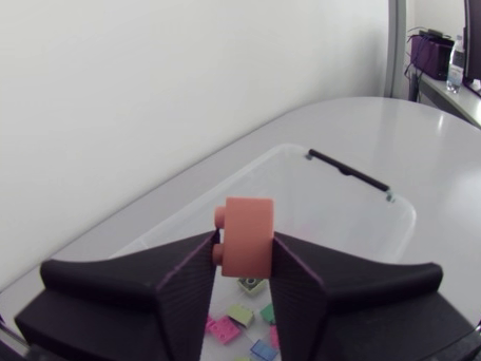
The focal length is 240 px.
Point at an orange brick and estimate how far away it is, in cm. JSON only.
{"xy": [246, 238], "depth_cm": 9.7}
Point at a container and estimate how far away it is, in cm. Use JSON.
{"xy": [367, 211], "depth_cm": 24.0}
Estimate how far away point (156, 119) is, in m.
0.49
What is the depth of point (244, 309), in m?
0.28
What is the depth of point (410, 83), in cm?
107.7
